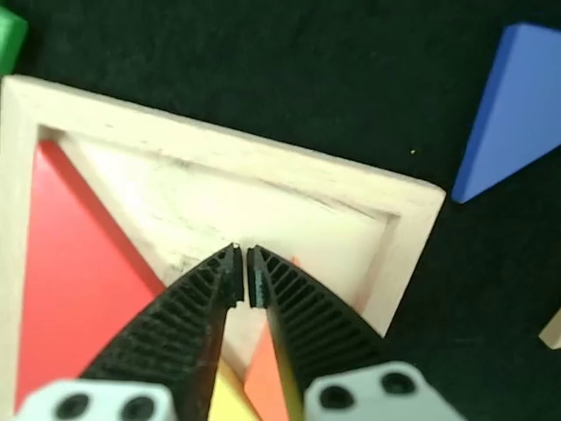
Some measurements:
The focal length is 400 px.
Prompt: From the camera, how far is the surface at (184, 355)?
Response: Approximately 8.5 centimetres.

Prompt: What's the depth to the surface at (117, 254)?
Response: Approximately 12.3 centimetres.

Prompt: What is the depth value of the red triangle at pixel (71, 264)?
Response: Approximately 12.4 centimetres.

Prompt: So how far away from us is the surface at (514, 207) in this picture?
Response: Approximately 12.5 centimetres.

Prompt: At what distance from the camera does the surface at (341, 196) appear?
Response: Approximately 11.7 centimetres.

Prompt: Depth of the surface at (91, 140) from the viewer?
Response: Approximately 11.8 centimetres.

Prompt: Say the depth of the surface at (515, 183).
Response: Approximately 12.3 centimetres.

